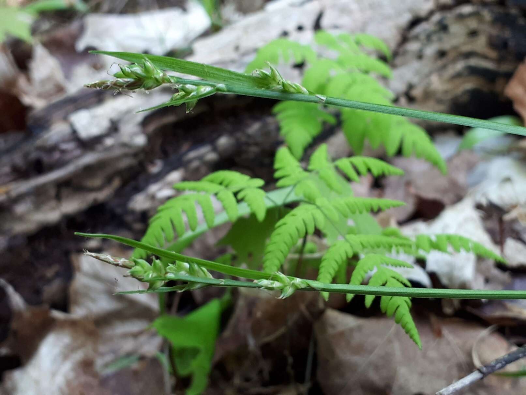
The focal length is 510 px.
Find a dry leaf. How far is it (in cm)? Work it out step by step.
Location: (144, 30)
Edge pixels: (78, 39), (210, 23)
Size in the image = sqrt((210 - 78)^2 + (39 - 23)^2) = 133 px
True size ≈ 8.2 cm
Distance = focal length * true size / size in the image = 510 * 8.2 / 133 = 31.4 cm
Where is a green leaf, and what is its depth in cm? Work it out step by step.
Location: (191, 68)
Edge pixels: (90, 52), (265, 84)
Size in the image = sqrt((265 - 90)^2 + (84 - 52)^2) = 178 px
True size ≈ 3.4 cm
Distance = focal length * true size / size in the image = 510 * 3.4 / 178 = 9.7 cm
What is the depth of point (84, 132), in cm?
18.8
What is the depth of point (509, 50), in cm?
21.2
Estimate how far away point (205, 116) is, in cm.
20.1
